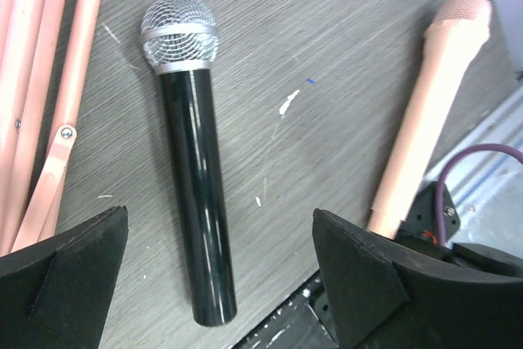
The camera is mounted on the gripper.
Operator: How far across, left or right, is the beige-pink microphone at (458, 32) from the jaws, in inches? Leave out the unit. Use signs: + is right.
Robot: +8
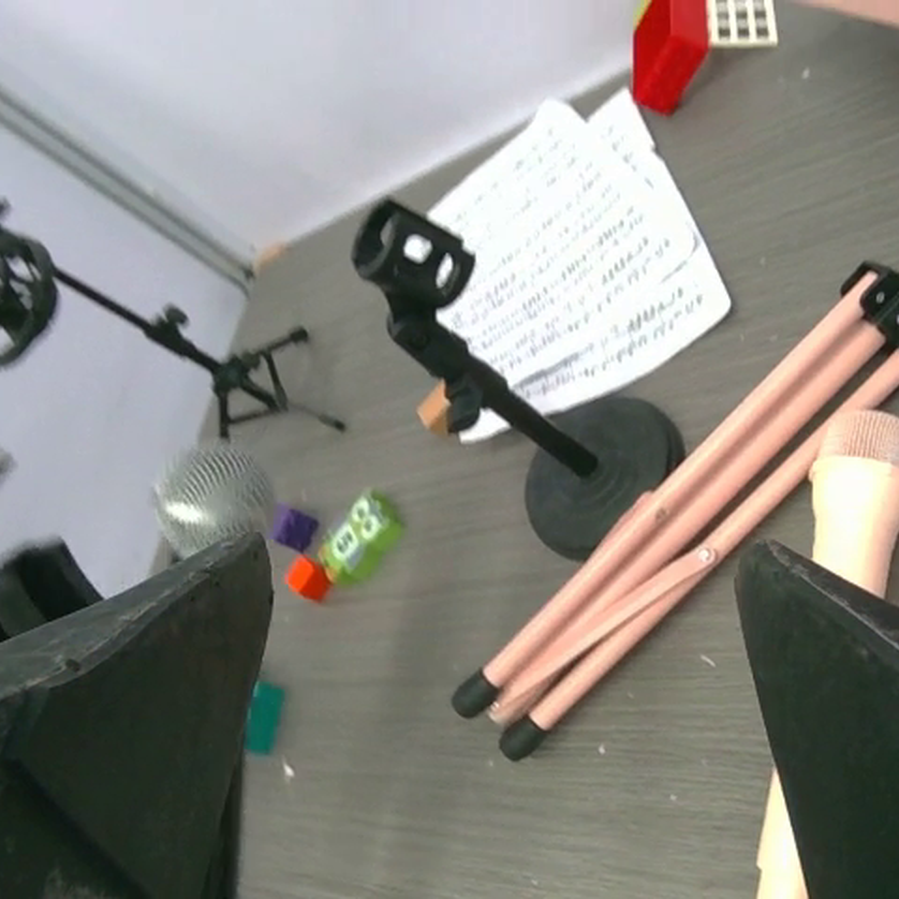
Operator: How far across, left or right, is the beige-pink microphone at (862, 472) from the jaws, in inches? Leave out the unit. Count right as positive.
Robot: +6
